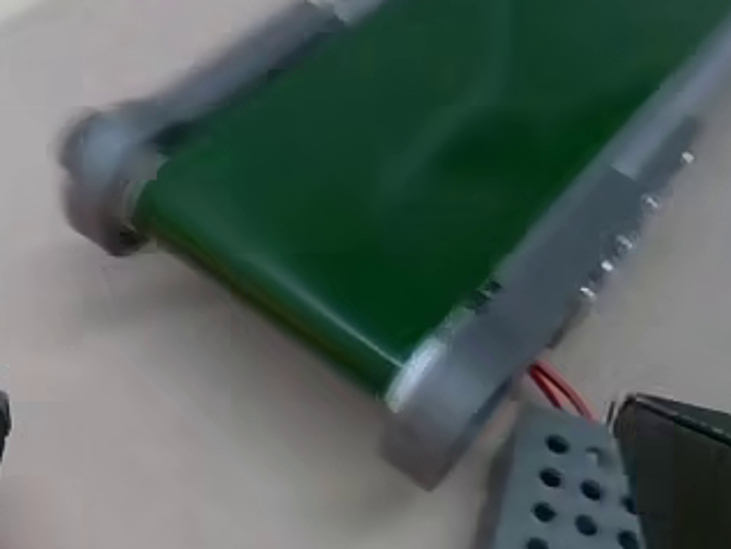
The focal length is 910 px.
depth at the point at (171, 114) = 9 inches.
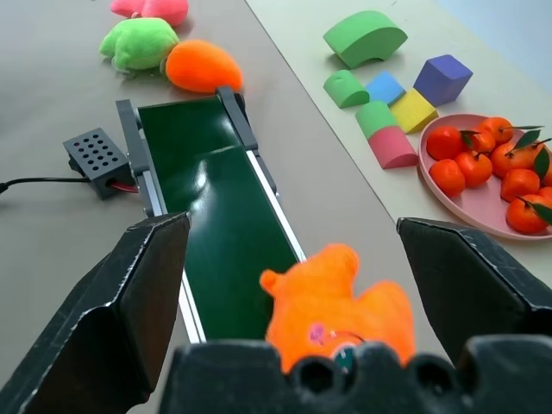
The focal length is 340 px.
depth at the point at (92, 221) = 13 inches.
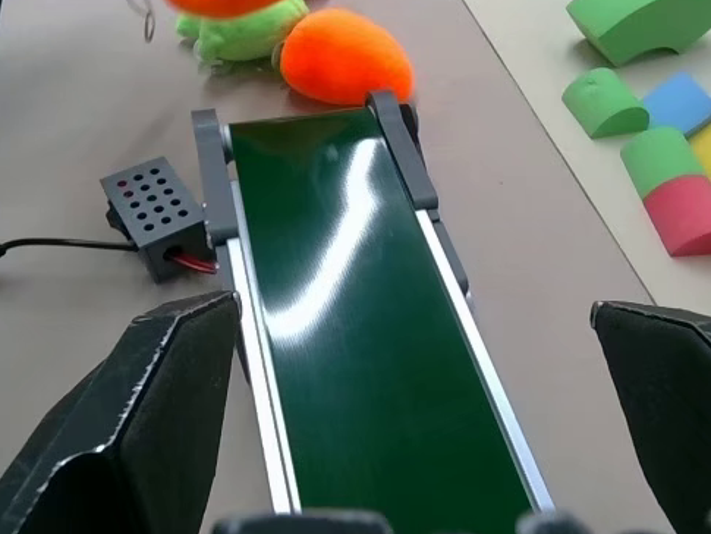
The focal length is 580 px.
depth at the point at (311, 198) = 11 inches.
